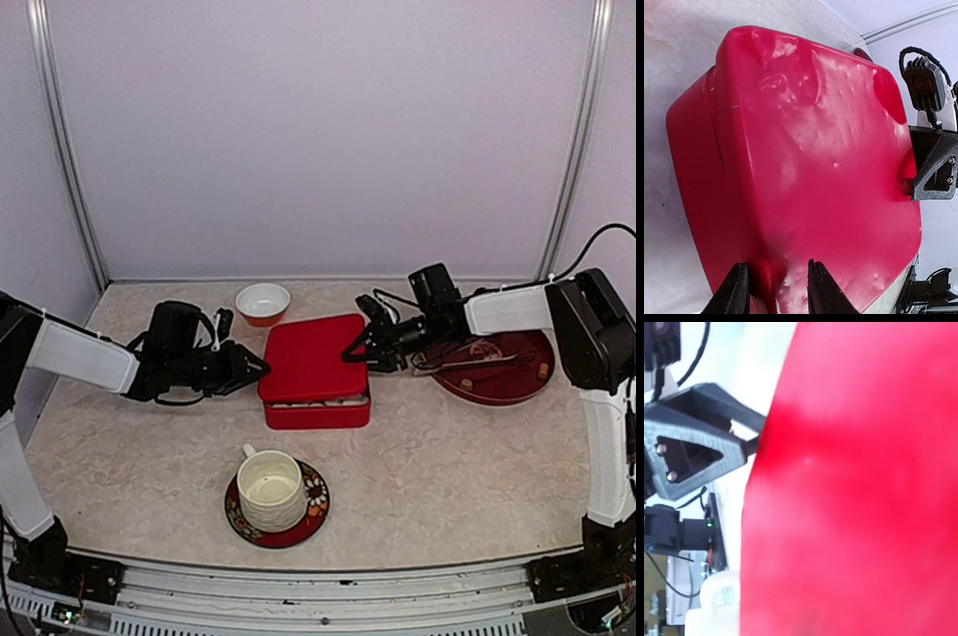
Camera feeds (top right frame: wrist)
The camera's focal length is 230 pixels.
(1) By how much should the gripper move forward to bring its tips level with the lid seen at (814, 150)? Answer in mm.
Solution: approximately 41 mm
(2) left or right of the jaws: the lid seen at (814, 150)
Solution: right
